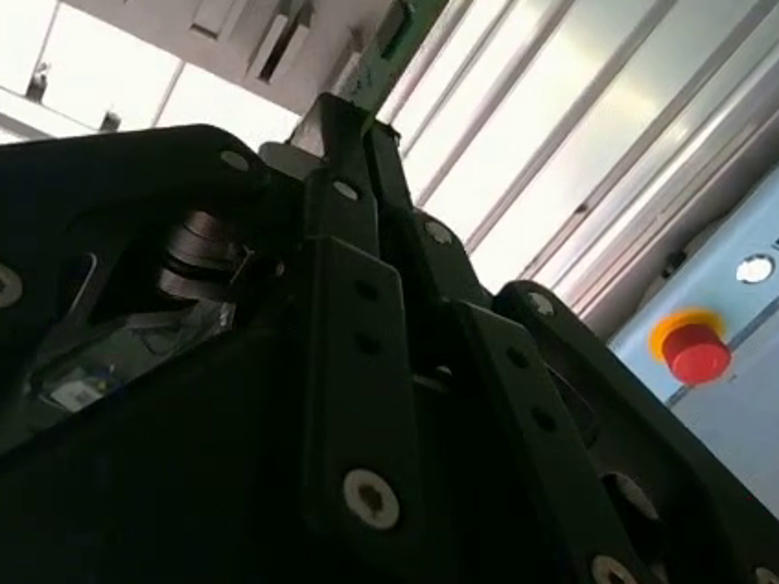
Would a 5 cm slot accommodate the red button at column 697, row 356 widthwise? yep
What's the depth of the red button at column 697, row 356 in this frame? Estimated at 35.4 cm.
